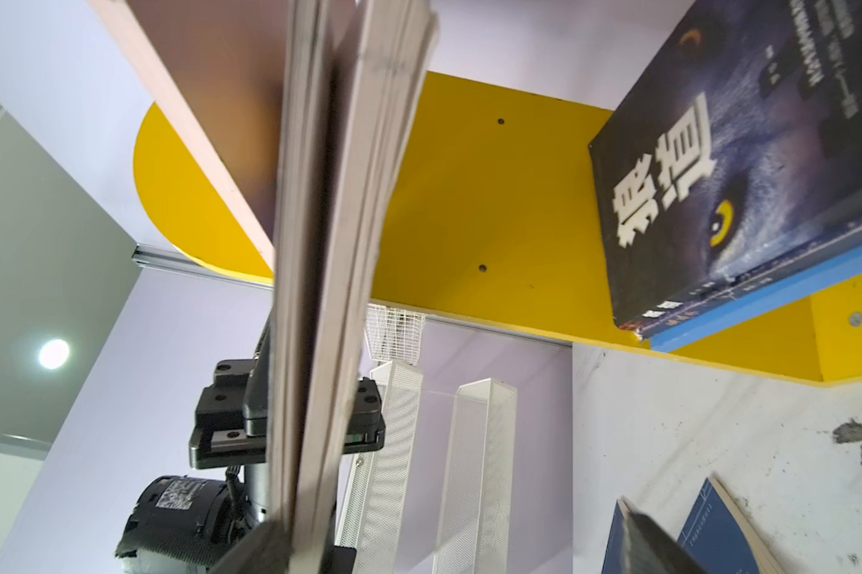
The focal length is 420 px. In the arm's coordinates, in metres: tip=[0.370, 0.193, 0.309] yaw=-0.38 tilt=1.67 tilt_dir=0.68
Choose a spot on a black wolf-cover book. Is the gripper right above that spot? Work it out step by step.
Black wolf-cover book: pixel (832, 66)
Where the gripper would land: (444, 536)
Gap right in the picture: about 0.157 m
Gap up in the picture: about 0.048 m
Picture right, in the arm's axes = (cos(yaw), sin(yaw)) = (cos(-0.38), sin(-0.38)) = (0.929, -0.371)
Picture up, in the arm's axes = (-sin(yaw), cos(yaw)) = (0.371, 0.929)
Move = gap right * picture right + gap up * picture up = 0.157 * (0.929, -0.371) + 0.048 * (0.371, 0.929) = (0.164, -0.014) m
Target = tip + move = (0.370, 0.193) + (0.164, -0.014) = (0.534, 0.179) m
Length of the move = sqrt(0.164^2 + (-0.014)^2) = 0.165 m
Lined up (within 0.02 m)? 0.165 >= 0.02, so no
